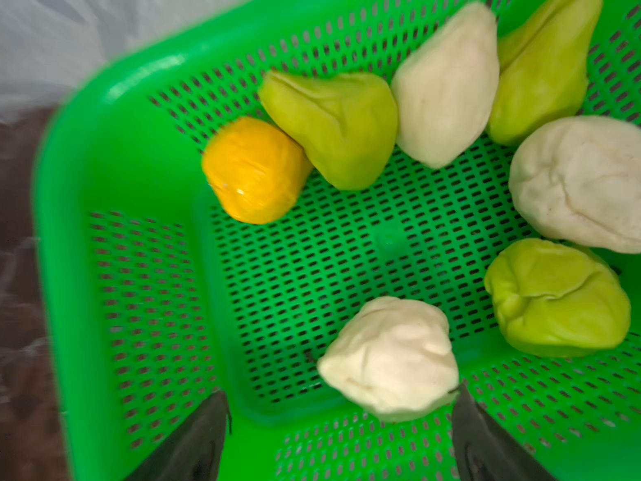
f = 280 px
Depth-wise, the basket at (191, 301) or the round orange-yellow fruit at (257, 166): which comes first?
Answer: For the basket at (191, 301) versus the round orange-yellow fruit at (257, 166), closer to the camera is the round orange-yellow fruit.
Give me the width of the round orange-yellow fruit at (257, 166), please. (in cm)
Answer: Side to side, the width of the round orange-yellow fruit at (257, 166) is about 6.6 cm.
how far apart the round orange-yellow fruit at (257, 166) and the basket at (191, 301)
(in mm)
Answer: As the crow flies, the round orange-yellow fruit at (257, 166) to the basket at (191, 301) is 108 mm.
